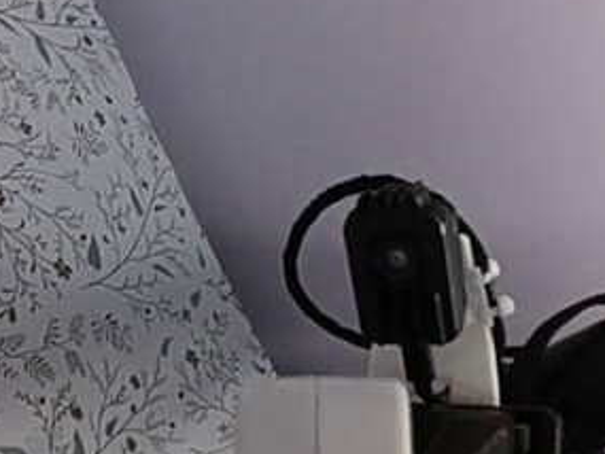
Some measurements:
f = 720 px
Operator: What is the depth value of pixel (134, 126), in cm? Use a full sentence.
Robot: From where the picture was taken, pixel (134, 126) is about 75.2 centimeters away.
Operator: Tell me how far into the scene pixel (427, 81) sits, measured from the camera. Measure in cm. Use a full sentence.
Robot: Looking through the camera, pixel (427, 81) is about 76.5 centimeters away.
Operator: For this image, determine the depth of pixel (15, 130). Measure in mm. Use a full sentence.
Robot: In camera coordinates, pixel (15, 130) has a depth of 554 millimeters.
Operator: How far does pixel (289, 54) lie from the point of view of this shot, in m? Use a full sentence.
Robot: The estimated depth of pixel (289, 54) from the camera is 0.799 meters.
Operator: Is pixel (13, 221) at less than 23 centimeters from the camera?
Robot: no
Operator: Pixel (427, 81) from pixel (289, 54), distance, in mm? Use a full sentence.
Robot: The segment joining pixel (427, 81) and pixel (289, 54) has a length of 159 millimeters.
